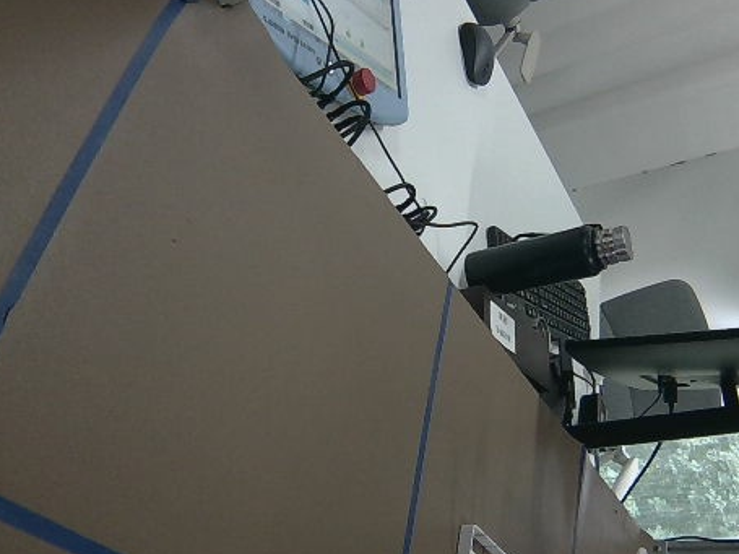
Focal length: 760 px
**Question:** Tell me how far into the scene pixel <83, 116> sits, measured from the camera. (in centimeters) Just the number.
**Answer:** 43.3

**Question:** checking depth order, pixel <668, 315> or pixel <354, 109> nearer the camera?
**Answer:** pixel <354, 109>

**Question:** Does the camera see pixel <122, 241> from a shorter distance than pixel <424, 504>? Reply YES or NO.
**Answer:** YES

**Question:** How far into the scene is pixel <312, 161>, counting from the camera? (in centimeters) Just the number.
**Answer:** 62.2

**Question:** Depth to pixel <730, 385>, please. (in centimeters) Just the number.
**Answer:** 110.5

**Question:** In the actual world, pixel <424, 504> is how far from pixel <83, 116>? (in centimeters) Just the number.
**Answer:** 42.9

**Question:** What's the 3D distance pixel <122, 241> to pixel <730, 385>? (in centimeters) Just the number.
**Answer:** 96.6

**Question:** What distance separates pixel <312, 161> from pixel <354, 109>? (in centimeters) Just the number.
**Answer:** 23.9

